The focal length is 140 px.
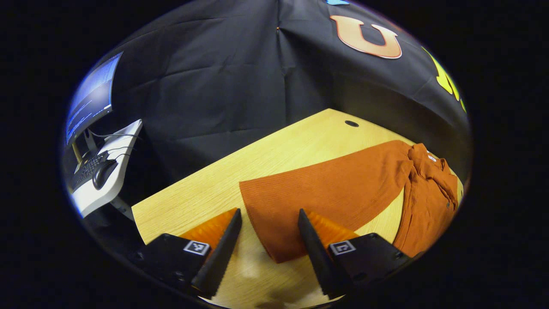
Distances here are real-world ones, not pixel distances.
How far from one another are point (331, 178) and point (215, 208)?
16.8cm

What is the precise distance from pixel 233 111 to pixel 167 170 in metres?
0.445

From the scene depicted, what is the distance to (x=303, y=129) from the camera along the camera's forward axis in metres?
0.330

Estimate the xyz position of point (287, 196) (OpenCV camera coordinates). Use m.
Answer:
(0.016, 0.058, 0.169)

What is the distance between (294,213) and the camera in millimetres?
147

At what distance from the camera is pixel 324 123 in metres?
0.366

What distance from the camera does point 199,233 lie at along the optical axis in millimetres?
84

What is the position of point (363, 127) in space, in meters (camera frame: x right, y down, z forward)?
(0.291, -0.106, 0.368)

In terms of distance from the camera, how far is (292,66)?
472 mm

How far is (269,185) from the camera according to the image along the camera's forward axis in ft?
0.603

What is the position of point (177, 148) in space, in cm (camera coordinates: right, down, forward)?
(-41.8, -3.8, 48.8)

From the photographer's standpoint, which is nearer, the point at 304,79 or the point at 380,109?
the point at 380,109

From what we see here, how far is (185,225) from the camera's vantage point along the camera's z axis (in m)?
0.120

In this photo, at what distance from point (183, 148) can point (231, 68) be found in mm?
425

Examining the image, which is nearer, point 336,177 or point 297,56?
point 336,177

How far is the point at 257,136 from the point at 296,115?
20.6 cm

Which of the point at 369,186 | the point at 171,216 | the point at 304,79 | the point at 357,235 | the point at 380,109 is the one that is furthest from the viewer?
the point at 304,79

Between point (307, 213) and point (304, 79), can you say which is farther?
point (304, 79)

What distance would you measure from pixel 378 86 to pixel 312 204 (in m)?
0.493

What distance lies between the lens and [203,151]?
54.3 cm

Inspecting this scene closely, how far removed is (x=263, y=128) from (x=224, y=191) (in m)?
0.464

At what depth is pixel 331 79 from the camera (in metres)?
0.422

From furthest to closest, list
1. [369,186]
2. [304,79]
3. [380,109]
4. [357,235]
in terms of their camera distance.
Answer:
1. [304,79]
2. [380,109]
3. [369,186]
4. [357,235]
